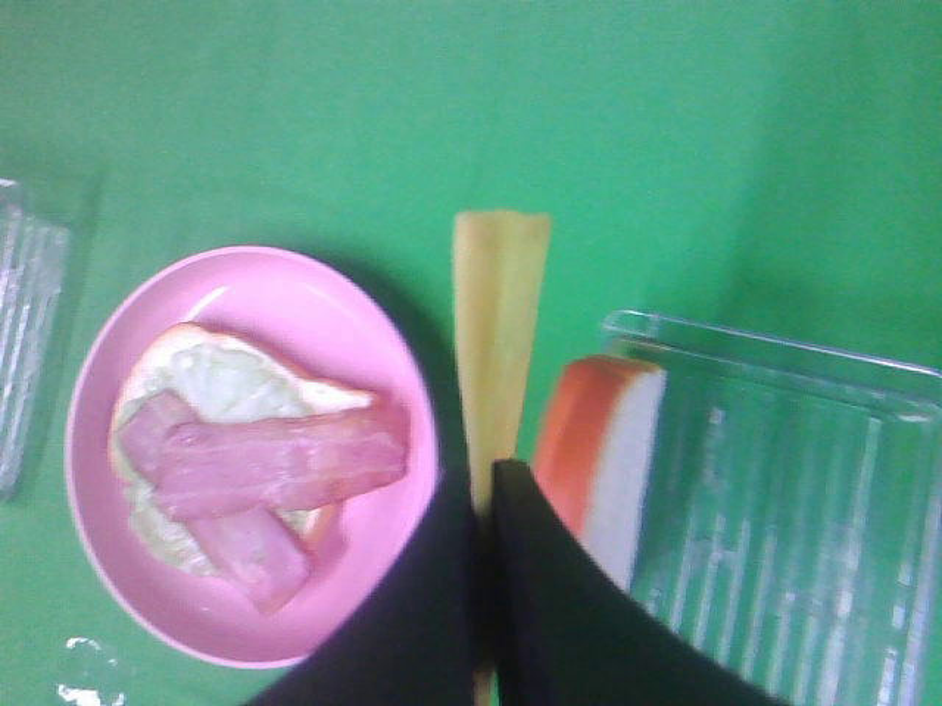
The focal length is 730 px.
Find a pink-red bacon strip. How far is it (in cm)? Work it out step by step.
Pixel: (321, 459)
Opposite edges: (160, 473), (404, 451)
Size in the image = sqrt((404 - 160)^2 + (473 - 451)^2) = 245 px
Actual size: about 12.6 cm
Depth = focal length * actual size / size in the image = 730 * 12.6 / 245 = 37.5 cm
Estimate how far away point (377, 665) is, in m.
0.067
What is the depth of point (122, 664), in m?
0.412
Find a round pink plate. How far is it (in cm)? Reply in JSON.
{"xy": [273, 294], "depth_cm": 39.9}
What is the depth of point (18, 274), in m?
0.451
